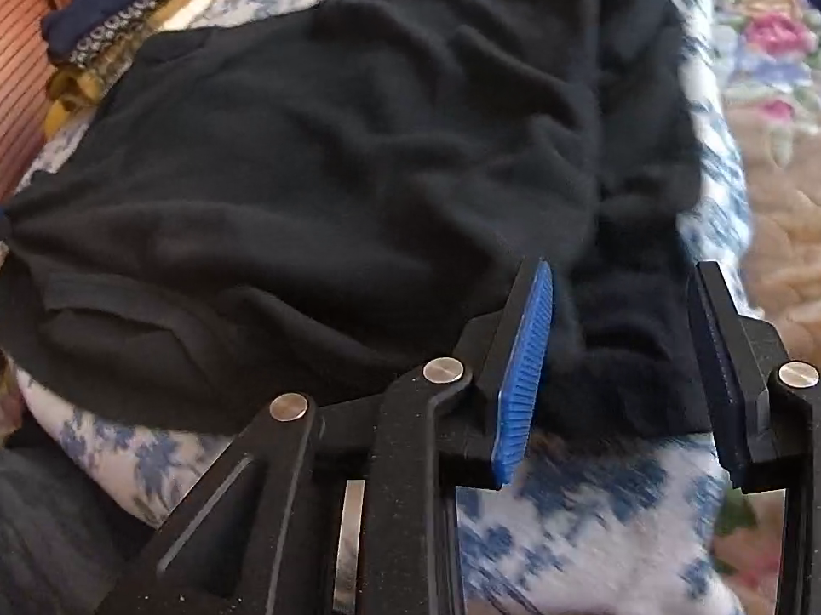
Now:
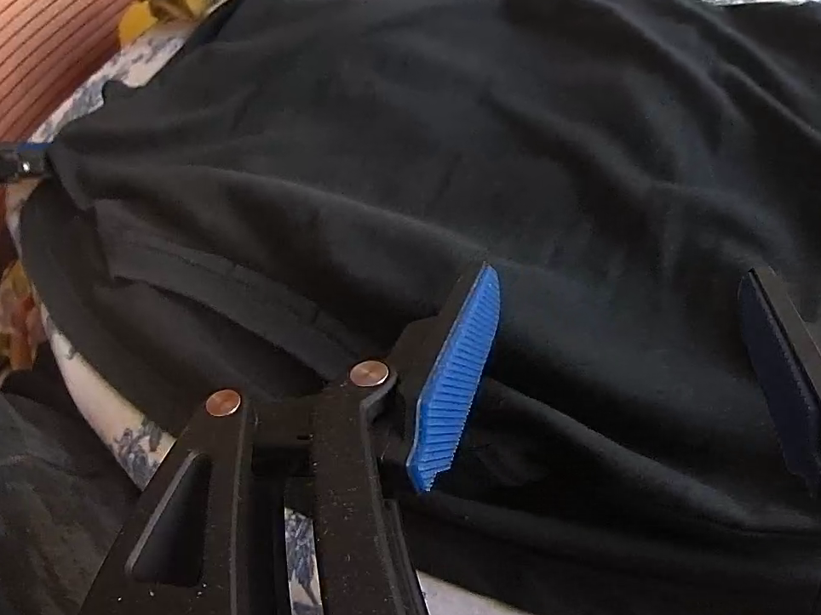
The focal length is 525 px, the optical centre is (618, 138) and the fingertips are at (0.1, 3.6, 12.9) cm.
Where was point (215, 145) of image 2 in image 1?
[104, 193]
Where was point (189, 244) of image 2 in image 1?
[94, 271]
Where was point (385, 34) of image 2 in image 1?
[216, 77]
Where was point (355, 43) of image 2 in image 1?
[193, 90]
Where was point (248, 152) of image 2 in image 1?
[126, 193]
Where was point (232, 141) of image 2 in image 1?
[115, 187]
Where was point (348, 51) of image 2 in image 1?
[189, 97]
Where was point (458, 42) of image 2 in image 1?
[269, 69]
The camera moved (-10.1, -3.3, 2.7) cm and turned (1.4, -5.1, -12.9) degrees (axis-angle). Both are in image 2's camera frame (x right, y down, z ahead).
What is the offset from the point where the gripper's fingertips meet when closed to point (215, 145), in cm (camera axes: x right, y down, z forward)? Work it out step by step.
Match in image 1: (104, 193)
Lens distortion: too large to triangulate
Depth: about 21.6 cm
Right of the camera: about -21.2 cm
Down from the camera: about 0.4 cm
Offset = (right, down, depth) - fingertips = (-21.2, 0.4, 21.6) - (0.1, 3.6, 12.9) = (-21.3, -3.2, 8.7) cm
Would closing now pinch that exact spot? no
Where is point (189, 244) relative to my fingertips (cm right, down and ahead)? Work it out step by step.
Match in image 1: (94, 271)
Lens distortion: too large to triangulate
Depth: about 17.1 cm
Right of the camera: about -19.0 cm
Down from the camera: about 4.7 cm
Offset = (right, down, depth) - fingertips = (-19.0, 4.7, 17.1) - (0.1, 3.6, 12.9) = (-19.1, 1.1, 4.2) cm
Would closing now pinch that exact spot? no
